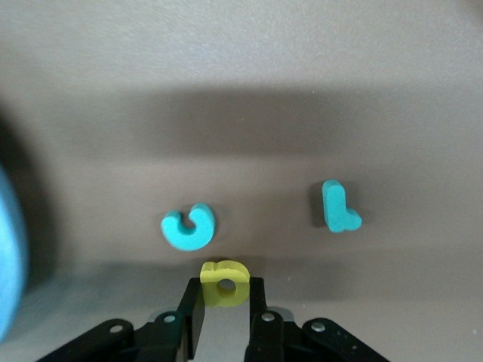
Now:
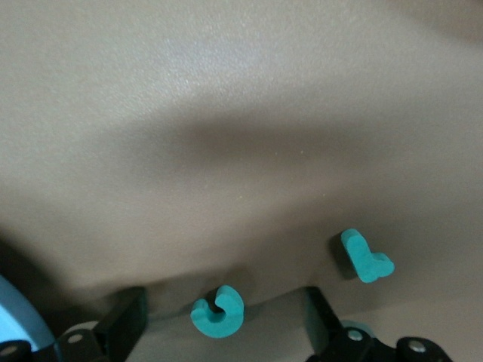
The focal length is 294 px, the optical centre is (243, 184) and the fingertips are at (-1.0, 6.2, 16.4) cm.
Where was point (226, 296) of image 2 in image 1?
[200, 213]
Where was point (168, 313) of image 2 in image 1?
[139, 217]
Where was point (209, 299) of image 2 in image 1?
[183, 212]
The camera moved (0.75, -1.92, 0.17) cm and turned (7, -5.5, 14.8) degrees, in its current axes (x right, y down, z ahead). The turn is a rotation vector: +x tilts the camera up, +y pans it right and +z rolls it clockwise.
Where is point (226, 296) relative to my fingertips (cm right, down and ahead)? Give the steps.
Same point in image 1: (200, 213)
Lens distortion: small
Without the rotation = (200, 213) rotated by (-7, 5.5, -14.8) degrees = (241, 256)
Disparity in y = 256 − 296 = -40 px
Pixels from centre = 256 − 184 = 72 px
Depth = (focal length × move down − pixels from centre × move ahead) / disparity = (294 × (-1.92) − 72 × 0.17) / (-40) = (-564.48 − 12.24) / (-40) = -576.72 / (-40) = 14.4 cm
Right of the camera = (x − centre x) × depth / focal length = (226 − 243) × 14.4 / 294 = -0.8 cm
Down from the camera = (y − centre y) × depth / focal length = (296 − 184) × 14.4 / 294 = 5.5 cm
From the fingertips = (right, down, depth) − fingertips = (-0.8, 5.5, 14.4) − (-1.0, 6.2, 16.4) = (0.2, -0.7, -2.0) cm
Would closing now pinch that exact spot? yes
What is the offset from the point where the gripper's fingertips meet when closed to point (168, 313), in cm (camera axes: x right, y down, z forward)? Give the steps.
Same point in image 1: (139, 217)
Lens distortion: small
Without the rotation = (139, 217) rotated by (-7, 5.5, -14.8) degrees = (184, 274)
Disparity in y = 274 − 313 = -39 px
Pixels from centre = 274 − 184 = 90 px
Depth = (focal length × move down − pixels from centre × move ahead) / disparity = (294 × (-1.92) − 90 × 0.17) / (-39) = (-564.48 − 15.3) / (-39) = -579.78 / (-39) = 14.9 cm
Right of the camera = (x − centre x) × depth / focal length = (168 − 243) × 14.9 / 294 = -3.8 cm
Down from the camera = (y − centre y) × depth / focal length = (313 − 184) × 14.9 / 294 = 6.5 cm
From the fingertips = (right, down, depth) − fingertips = (-3.8, 6.5, 14.9) − (-1.0, 6.2, 16.4) = (-2.8, 0.3, -1.5) cm
Would closing now pinch that exact spot? maybe
